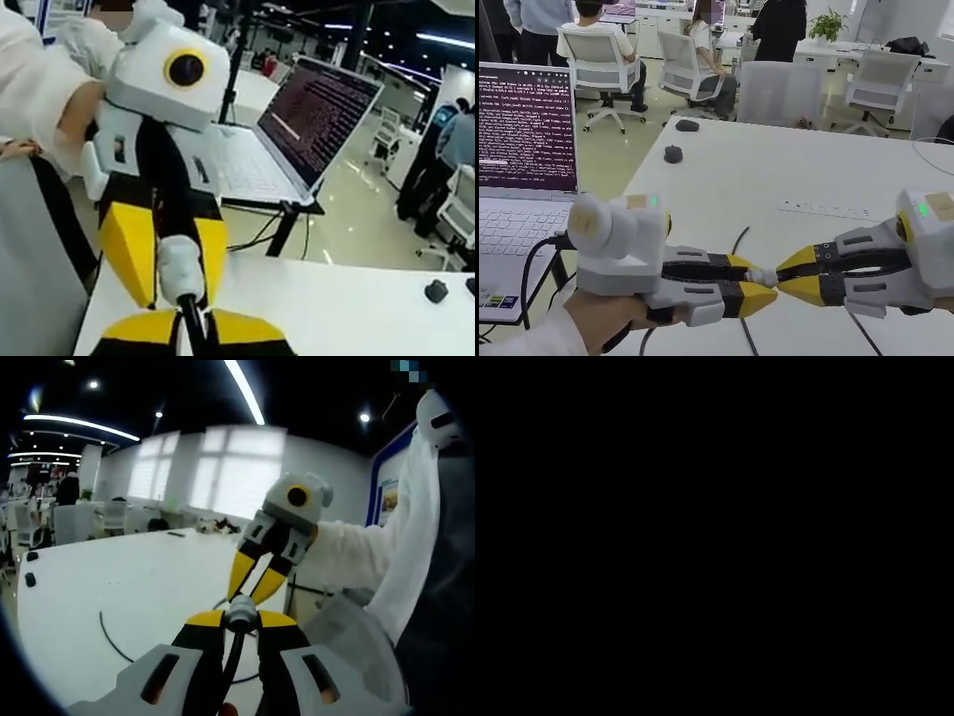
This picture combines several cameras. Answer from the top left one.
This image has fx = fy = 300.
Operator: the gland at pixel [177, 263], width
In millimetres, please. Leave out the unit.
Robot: 20
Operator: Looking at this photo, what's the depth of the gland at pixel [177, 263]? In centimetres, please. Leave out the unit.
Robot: 13.1
